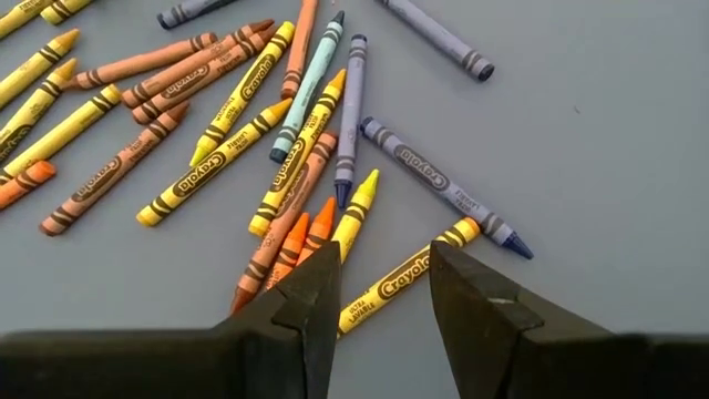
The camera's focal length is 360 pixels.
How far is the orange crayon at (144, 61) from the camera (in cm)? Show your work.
Physical size ≈ 9.1 cm
Edges: (64, 87), (216, 39)
Apparent size = √((216 − 64)² + (87 − 39)²) = 159 px
Distance from the camera = focal length × physical size ÷ apparent size = 360 × 9.1 ÷ 159 = 20.6 cm
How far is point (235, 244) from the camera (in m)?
0.162
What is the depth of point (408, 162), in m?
0.161
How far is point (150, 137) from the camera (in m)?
0.180
